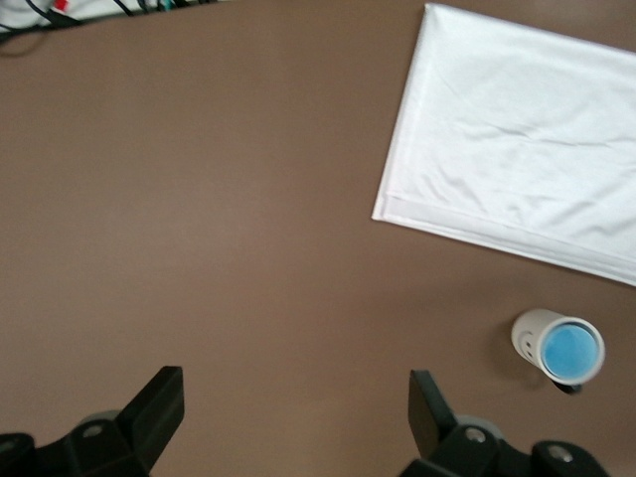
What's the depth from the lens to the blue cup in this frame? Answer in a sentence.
It's roughly 21.4 inches from the lens.
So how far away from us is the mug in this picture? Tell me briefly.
Roughly 22.8 inches.
